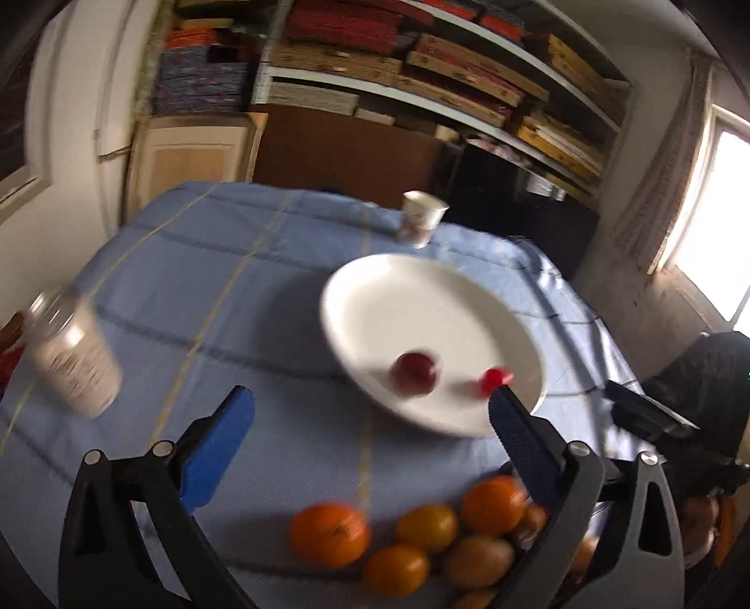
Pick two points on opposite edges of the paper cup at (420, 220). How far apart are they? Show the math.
Actual size ≈ 6.4 cm
Edge pixels: (402, 210), (435, 228)
Size in pixels = √((435 - 402)² + (228 - 210)²) = 38 px
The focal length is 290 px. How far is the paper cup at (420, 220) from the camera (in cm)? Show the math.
Depth = focal length × actual size / size in pixels = 290 × 6.4 / 38 = 48.8 cm
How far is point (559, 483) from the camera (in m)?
0.055
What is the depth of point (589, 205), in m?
1.255
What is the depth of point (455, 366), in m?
0.295
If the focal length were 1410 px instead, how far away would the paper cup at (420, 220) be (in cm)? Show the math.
Depth = focal length × actual size / size in pixels = 1410 × 6.4 / 38 = 237.5 cm
